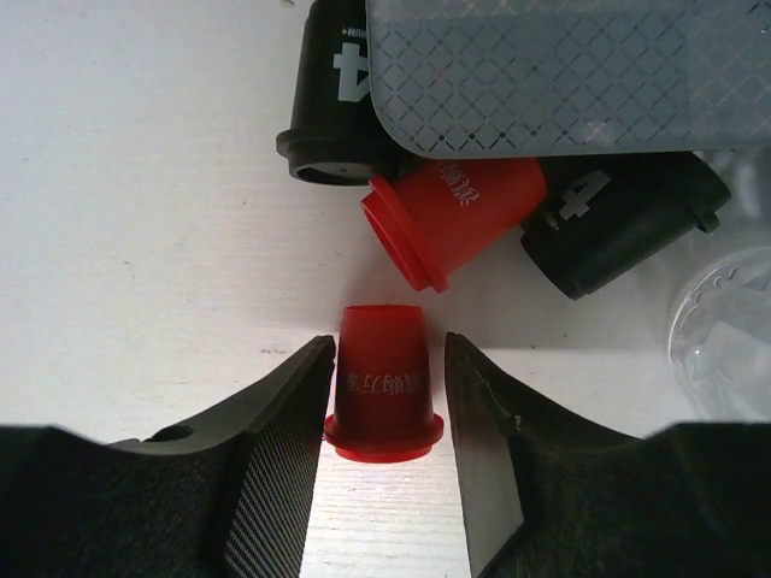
Tell me if the red capsule at (383, 379) is wider than 5.6 cm.
Options: No | Yes
No
wondering how long the red capsule at (383, 379) is
Options: 4.5 cm | 7.9 cm
4.5 cm
Quick one: depth of the red capsule at (383, 379)?
Options: 13.6 cm | 3.7 cm | 7.1 cm
13.6 cm
